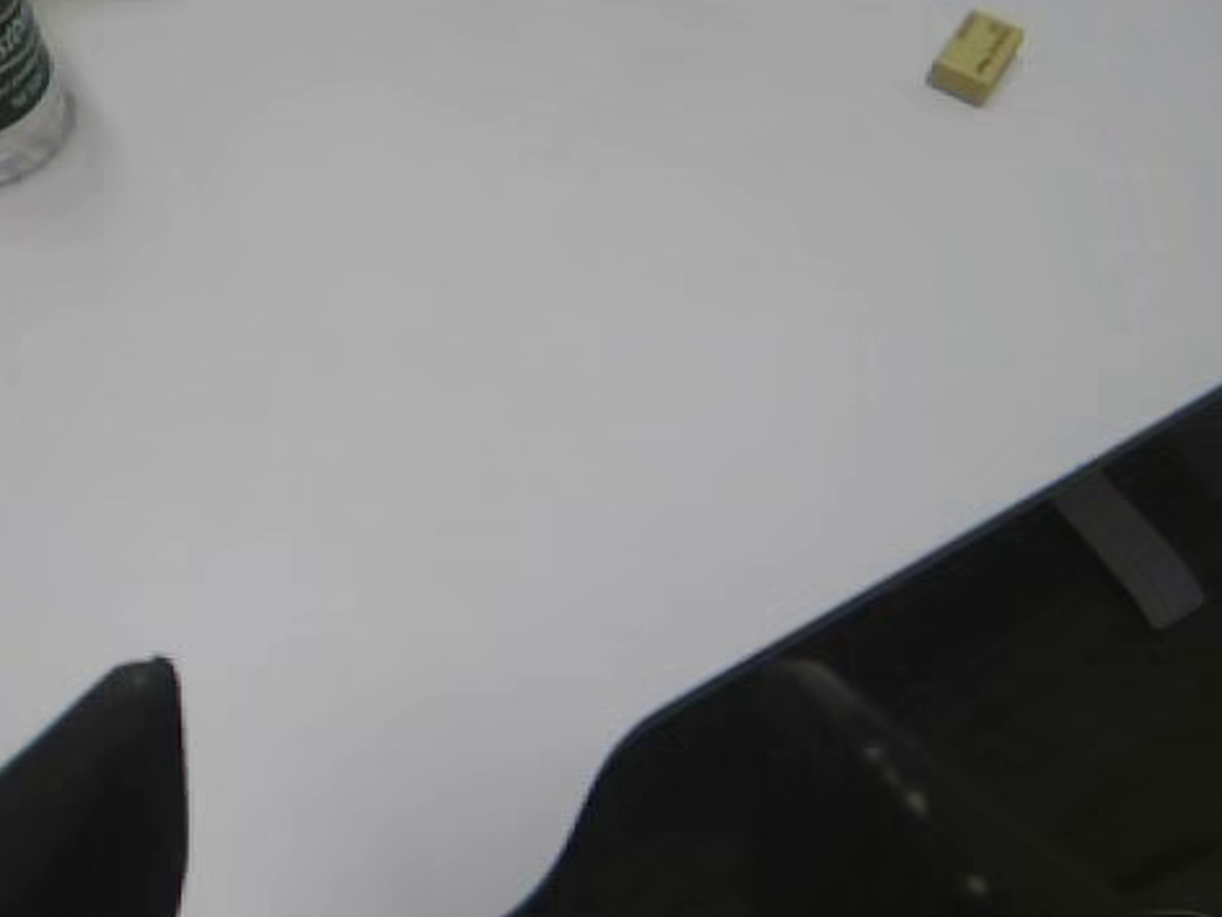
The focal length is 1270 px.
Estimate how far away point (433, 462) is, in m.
0.378
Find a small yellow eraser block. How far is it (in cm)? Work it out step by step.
Pixel: (985, 45)
Opposite edges: (953, 95), (998, 22)
Size in pixels = √((998 − 953)² + (95 − 22)²) = 86 px
Actual size ≈ 3.1 cm
Distance = focal length × actual size / size in pixels = 1270 × 3.1 / 86 = 45.8 cm
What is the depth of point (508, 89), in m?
0.454
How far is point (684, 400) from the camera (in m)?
0.387
